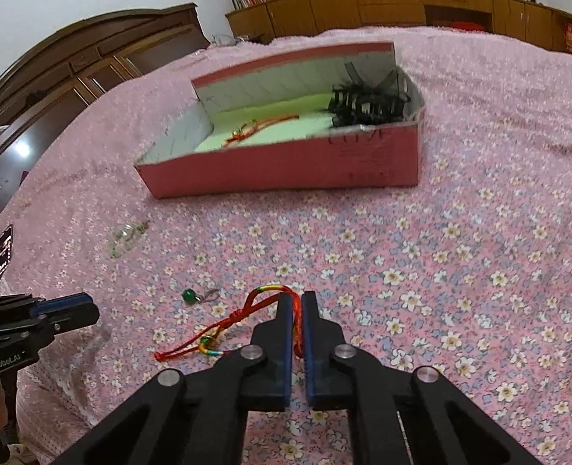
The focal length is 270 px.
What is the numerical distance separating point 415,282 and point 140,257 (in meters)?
0.229

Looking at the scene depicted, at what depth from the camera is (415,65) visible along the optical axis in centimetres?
32.8

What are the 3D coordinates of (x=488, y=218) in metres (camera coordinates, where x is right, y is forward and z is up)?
(0.136, 0.144, 0.009)

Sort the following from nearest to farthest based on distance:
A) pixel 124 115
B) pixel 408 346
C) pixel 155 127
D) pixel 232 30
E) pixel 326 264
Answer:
pixel 408 346
pixel 326 264
pixel 155 127
pixel 124 115
pixel 232 30

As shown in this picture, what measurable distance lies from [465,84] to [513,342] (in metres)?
0.333

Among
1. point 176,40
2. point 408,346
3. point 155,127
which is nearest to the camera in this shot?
point 408,346

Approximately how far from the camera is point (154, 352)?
15.4cm

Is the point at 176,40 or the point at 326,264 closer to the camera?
the point at 326,264

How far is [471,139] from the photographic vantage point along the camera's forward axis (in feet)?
0.636

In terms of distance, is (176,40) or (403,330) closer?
(403,330)

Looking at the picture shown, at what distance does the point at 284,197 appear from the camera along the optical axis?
22.4 centimetres

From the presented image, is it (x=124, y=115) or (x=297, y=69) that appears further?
(x=124, y=115)

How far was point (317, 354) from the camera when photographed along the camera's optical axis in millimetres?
79

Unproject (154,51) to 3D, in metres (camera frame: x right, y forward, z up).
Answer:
(-0.784, 1.178, 1.056)

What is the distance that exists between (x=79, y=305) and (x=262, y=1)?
2656 millimetres

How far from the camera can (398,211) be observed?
174mm

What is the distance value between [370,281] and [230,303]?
8.9 centimetres

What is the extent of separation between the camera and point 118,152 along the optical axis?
1.525 feet

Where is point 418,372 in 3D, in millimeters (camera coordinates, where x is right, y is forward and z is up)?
(38, 64, -41)

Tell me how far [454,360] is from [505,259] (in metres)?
0.073

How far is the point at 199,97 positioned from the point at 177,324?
31.8 centimetres

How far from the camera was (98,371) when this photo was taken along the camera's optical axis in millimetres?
154

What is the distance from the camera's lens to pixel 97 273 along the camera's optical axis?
234 mm
